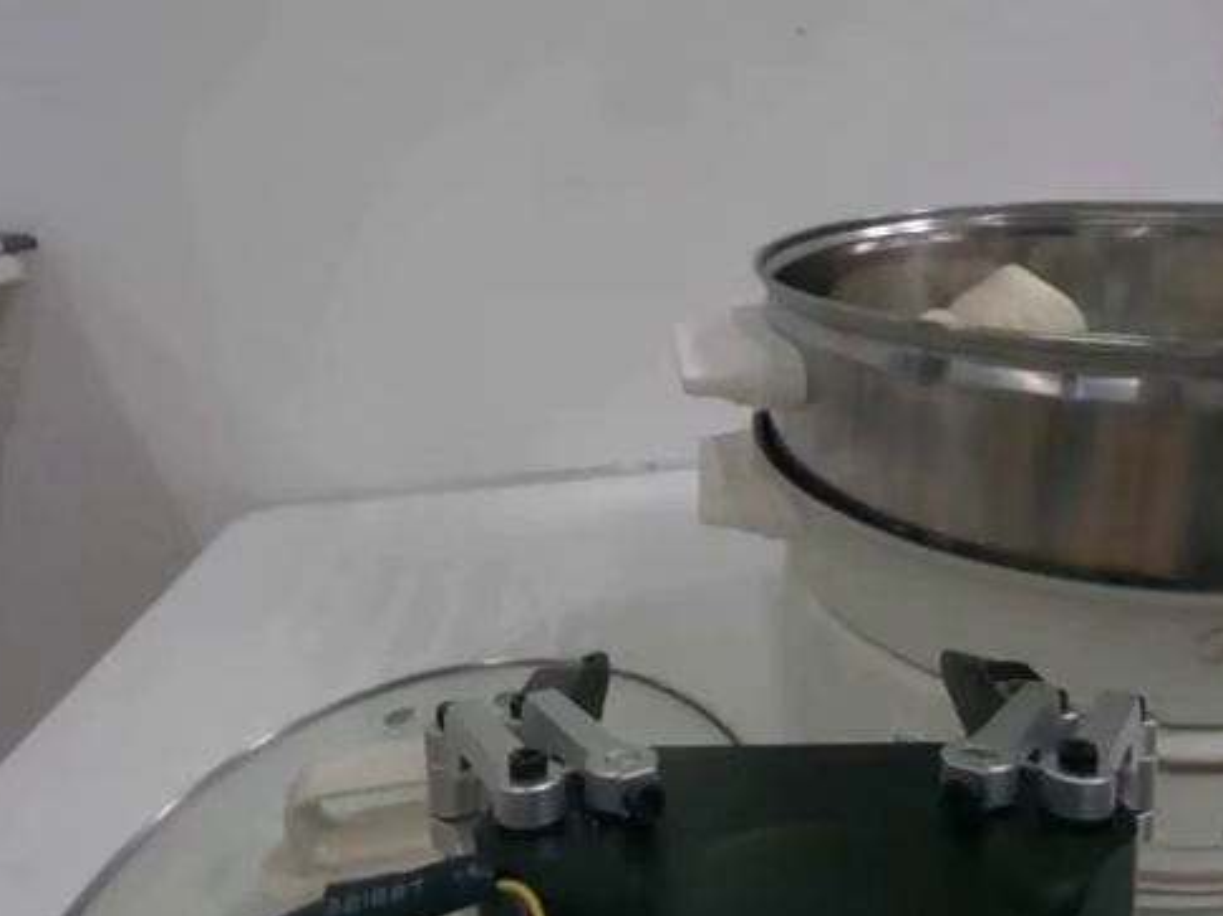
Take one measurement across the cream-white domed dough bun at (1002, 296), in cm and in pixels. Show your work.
True size ≈ 5.5 cm
Edges: (963, 293), (1076, 303)
Apparent size = √((1076 - 963)² + (303 - 293)²) = 113 px
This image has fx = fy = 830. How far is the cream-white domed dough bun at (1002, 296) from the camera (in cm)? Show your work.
Depth = focal length · true size / apparent size = 830 · 5.5 / 113 = 40.4 cm
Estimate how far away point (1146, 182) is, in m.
0.645
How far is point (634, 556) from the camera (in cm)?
56.7
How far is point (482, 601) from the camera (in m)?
0.522
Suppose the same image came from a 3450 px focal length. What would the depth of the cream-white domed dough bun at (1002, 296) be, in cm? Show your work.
Depth = focal length · true size / apparent size = 3450 · 5.5 / 113 = 167.9 cm
